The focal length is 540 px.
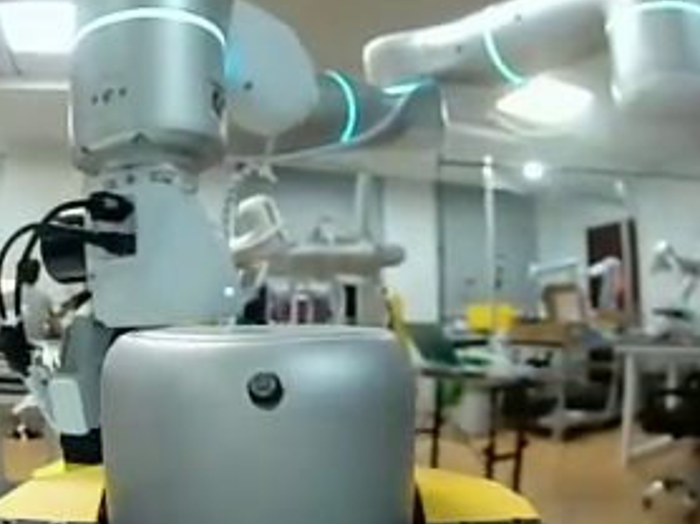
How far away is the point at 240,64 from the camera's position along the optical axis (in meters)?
0.348

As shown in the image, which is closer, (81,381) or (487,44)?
(81,381)

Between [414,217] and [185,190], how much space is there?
455.1 cm

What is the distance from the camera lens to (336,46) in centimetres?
324.0

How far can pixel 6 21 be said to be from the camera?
2.409 metres

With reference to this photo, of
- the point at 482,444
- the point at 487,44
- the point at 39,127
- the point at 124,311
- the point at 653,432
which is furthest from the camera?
the point at 39,127

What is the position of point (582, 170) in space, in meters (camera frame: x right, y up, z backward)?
(2.460, 0.927, -5.159)

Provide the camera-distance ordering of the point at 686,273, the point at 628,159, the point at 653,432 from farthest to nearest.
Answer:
the point at 628,159 > the point at 686,273 > the point at 653,432

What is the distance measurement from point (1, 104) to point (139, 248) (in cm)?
419.7

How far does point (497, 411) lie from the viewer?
11.639ft

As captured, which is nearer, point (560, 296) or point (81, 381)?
point (81, 381)

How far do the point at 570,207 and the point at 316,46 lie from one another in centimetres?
323.0

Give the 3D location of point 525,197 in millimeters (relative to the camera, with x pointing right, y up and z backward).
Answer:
(1715, 607, -4984)

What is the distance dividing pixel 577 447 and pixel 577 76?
262.7 centimetres

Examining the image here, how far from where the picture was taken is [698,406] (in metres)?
2.056

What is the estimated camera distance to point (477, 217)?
488.3 cm

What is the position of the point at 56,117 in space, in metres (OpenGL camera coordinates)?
(-2.348, 1.181, -3.736)

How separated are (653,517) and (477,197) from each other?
11.259 feet

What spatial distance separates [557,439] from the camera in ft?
11.892

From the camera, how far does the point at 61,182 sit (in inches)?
171.17

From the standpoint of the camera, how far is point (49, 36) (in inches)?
105.30

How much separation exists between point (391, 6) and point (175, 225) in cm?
291.4

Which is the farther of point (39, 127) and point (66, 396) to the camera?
point (39, 127)
